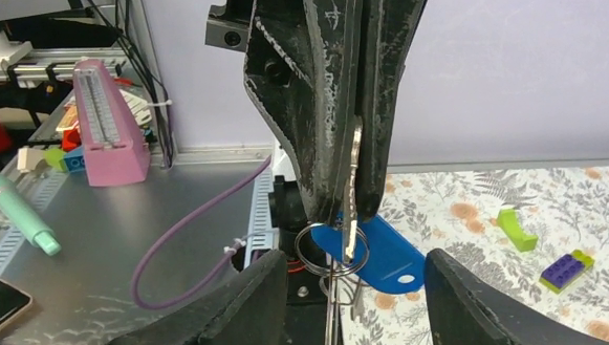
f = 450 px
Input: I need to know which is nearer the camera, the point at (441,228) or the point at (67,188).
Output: point at (441,228)
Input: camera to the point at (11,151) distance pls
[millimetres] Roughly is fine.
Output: 2277
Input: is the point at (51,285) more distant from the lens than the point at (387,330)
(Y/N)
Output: Y
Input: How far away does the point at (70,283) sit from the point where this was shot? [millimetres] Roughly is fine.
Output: 651
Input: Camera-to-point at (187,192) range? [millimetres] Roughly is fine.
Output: 819
